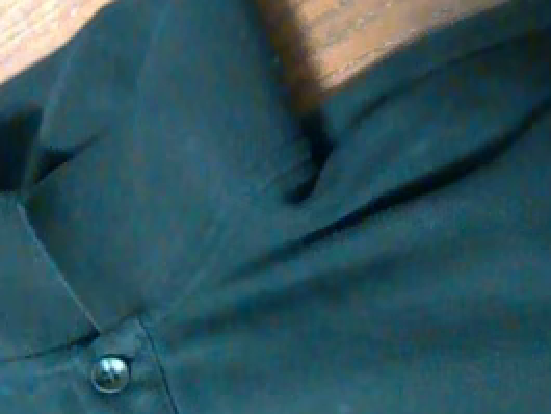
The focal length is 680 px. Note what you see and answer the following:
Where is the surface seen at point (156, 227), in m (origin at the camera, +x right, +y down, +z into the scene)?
(-0.037, 0.007, 0.226)

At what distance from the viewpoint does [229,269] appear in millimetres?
216

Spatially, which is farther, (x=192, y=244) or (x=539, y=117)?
(x=192, y=244)

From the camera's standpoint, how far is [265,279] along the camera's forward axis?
21.1 cm

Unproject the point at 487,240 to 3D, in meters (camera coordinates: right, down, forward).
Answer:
(0.057, 0.009, 0.176)

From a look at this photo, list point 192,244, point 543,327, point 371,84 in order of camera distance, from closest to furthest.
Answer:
point 543,327 → point 371,84 → point 192,244

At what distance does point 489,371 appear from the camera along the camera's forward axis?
175 millimetres

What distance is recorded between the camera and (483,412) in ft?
0.580

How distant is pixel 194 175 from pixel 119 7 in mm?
68

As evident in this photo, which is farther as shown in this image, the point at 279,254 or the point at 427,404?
the point at 279,254

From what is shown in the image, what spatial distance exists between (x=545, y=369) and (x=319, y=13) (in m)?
0.122

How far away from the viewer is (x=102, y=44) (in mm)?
243

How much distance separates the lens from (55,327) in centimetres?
24.8

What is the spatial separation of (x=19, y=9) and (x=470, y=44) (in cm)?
17.0

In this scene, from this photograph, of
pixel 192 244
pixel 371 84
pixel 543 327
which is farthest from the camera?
pixel 192 244

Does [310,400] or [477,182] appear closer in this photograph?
[477,182]

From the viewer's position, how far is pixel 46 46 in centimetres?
26.1

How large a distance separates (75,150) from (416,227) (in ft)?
0.412

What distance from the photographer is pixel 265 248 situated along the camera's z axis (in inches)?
8.28

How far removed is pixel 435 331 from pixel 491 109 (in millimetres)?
63

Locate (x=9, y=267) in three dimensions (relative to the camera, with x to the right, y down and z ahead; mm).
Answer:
(-91, 21, 253)

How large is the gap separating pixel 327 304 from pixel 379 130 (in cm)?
5.4

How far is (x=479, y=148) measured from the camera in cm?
17.7
